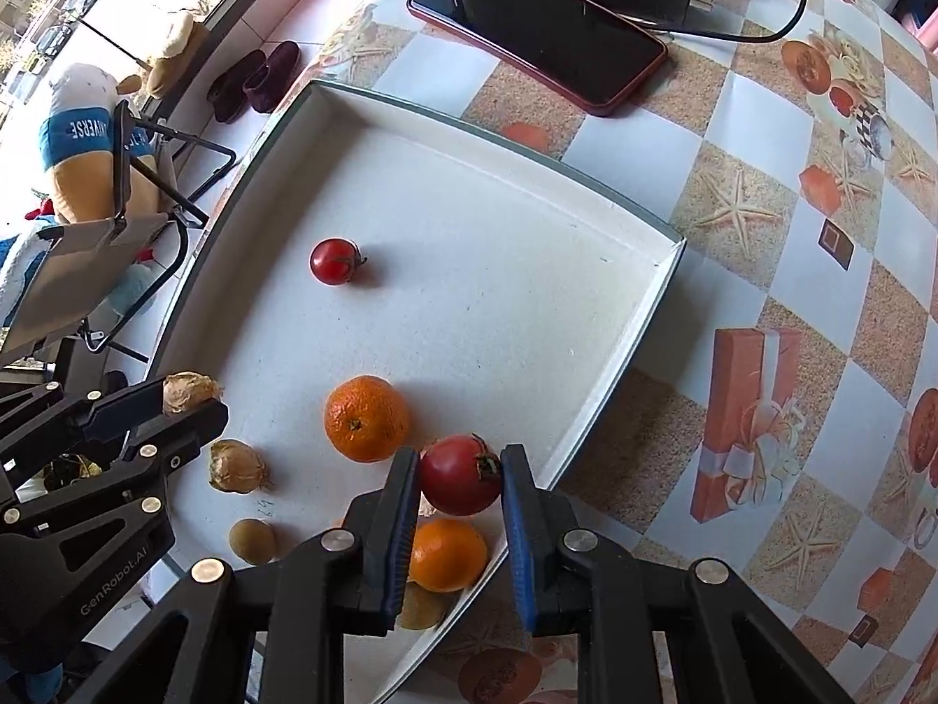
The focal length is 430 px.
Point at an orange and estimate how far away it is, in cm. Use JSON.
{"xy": [364, 411], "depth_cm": 17.3}
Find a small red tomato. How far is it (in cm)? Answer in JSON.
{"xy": [334, 262], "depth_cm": 19.3}
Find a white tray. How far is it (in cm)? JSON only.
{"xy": [504, 303], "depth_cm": 19.6}
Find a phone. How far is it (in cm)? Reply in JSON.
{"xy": [566, 41], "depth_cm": 19.7}
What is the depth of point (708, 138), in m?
0.185
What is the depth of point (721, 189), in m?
0.182
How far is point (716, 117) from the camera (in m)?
0.184
